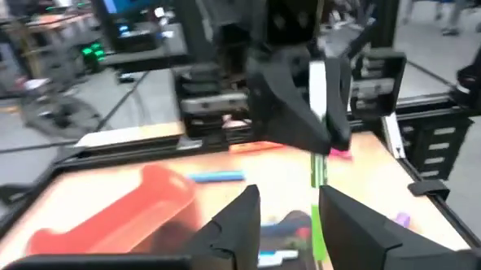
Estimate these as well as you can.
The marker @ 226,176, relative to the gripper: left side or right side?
Left.
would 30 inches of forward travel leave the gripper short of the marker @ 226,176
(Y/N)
N.
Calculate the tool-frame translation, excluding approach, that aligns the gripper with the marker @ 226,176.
Left: 3.2 inches, down: 6.6 inches.
